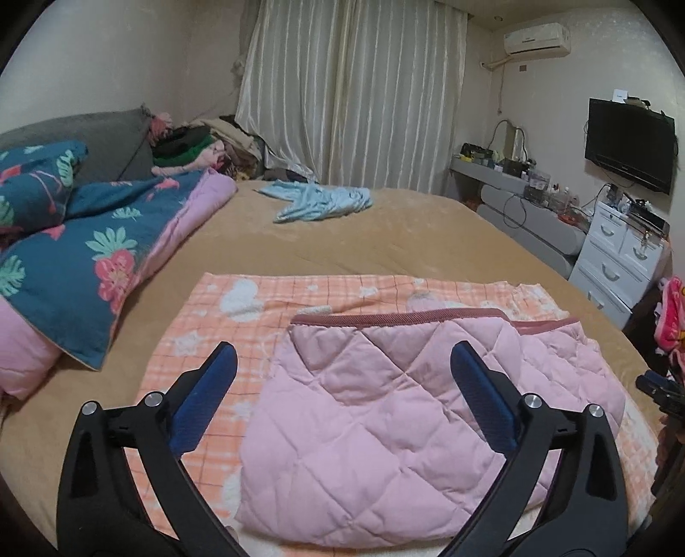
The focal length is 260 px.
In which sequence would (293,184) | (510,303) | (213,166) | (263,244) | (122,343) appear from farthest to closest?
(213,166) > (293,184) > (263,244) > (510,303) > (122,343)

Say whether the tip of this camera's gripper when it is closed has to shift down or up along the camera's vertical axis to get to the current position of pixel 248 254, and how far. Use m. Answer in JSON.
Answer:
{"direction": "up", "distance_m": 0.086}

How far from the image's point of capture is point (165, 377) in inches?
13.35

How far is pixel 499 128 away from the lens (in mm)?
2183

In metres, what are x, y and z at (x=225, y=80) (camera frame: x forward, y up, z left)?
(1.909, 1.897, 1.146)

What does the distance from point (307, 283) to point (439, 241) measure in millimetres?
551

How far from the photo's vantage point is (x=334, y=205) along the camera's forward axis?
1024mm

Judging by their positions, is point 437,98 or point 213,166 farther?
point 437,98

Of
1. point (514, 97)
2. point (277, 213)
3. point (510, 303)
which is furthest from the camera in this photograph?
point (514, 97)

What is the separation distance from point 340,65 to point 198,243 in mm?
2214

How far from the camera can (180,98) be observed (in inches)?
72.98

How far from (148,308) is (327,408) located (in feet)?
1.568

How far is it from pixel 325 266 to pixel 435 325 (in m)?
0.451

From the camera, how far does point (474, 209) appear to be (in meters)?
2.291

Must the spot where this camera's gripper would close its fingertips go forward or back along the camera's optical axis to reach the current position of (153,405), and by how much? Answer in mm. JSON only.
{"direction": "back", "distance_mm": 71}

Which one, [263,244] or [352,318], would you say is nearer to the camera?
[352,318]

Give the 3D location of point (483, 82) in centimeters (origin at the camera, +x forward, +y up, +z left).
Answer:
(209.3, 216.1, -161.9)

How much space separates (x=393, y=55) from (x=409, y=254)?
7.771 feet

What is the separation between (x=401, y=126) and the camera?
231.4cm

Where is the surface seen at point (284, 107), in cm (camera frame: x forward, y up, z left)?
(209.7, 155.5, 54.4)

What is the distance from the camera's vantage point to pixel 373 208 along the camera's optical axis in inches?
47.56

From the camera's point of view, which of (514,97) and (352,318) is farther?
(514,97)

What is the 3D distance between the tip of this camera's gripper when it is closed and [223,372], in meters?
0.060

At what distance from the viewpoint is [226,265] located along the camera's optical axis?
0.653 metres

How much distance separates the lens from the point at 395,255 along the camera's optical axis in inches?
30.96

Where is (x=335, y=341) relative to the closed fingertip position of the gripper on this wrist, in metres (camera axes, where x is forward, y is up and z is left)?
(0.157, -0.041, 0.007)

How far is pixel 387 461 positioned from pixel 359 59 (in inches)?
110.51
